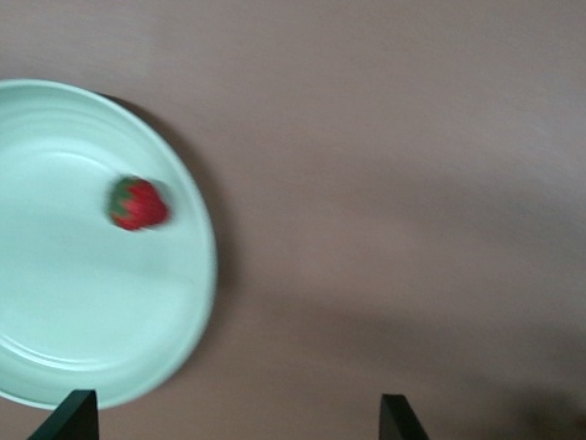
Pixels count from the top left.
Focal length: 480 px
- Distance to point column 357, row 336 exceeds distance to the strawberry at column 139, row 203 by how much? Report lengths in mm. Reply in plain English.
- How much farther point column 357, row 336 is than the strawberry at column 139, row 203 from the camera: 45 millimetres.
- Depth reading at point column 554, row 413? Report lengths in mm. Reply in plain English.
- The range from the camera to point column 554, row 413 is 309 millimetres.
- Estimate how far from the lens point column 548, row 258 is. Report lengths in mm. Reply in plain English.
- The camera is separated from point column 548, row 258 by 290 millimetres.
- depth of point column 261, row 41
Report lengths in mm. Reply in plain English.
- From the lens, point column 261, row 41 is about 270 millimetres away.
